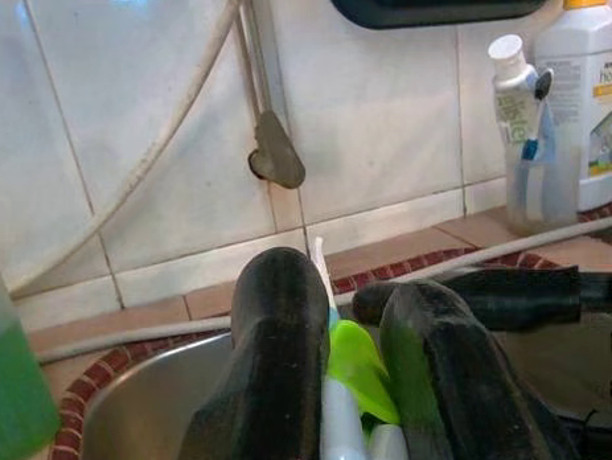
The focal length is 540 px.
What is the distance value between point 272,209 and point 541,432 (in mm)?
477

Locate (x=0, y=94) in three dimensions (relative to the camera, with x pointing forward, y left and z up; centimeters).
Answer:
(43.5, 24.4, 10.8)

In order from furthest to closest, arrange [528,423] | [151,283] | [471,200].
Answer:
[471,200] > [151,283] > [528,423]

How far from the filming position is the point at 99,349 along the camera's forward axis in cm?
44.1

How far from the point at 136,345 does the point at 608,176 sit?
503 millimetres

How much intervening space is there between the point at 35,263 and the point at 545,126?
1.557ft

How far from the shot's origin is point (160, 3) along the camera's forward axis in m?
0.460

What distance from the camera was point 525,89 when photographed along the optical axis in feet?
1.508

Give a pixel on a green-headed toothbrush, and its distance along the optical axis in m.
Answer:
(354, 368), 0.095 m

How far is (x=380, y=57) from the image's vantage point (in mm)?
531

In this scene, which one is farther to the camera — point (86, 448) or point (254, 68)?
point (254, 68)

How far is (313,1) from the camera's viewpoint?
0.497 metres

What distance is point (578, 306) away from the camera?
0.174m

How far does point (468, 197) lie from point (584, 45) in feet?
0.615

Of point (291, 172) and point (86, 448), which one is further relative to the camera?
point (291, 172)

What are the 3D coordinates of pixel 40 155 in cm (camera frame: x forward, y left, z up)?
(45.2, 22.2, 6.2)

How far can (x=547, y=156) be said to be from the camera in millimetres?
494

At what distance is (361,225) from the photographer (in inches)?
22.29
